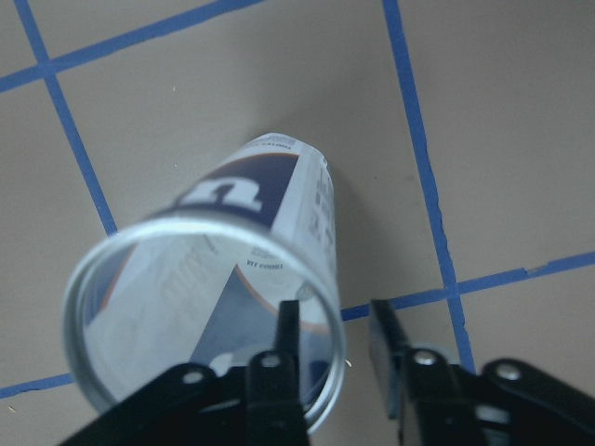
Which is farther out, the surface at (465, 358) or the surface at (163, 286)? As for the surface at (465, 358) and the surface at (163, 286), the farther away is the surface at (465, 358).
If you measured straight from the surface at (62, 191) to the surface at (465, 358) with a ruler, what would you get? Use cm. In the real scene, the surface at (62, 191) and the surface at (465, 358) are separated by 33.6 centimeters, point to point.
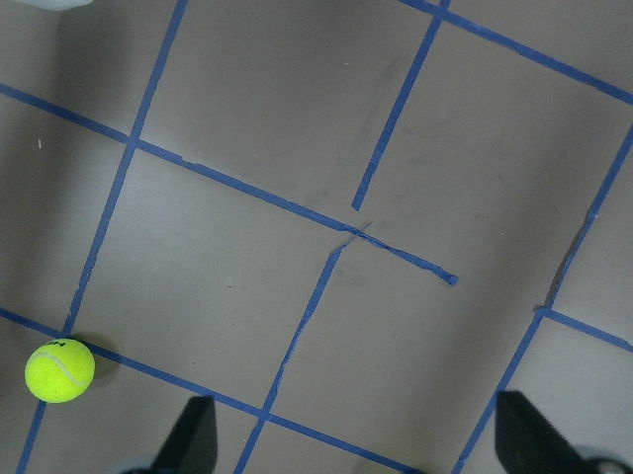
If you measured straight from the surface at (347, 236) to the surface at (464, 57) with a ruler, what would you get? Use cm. In the real scene, the surface at (347, 236) and the surface at (464, 57) are separated by 21.8 centimeters, point to point.
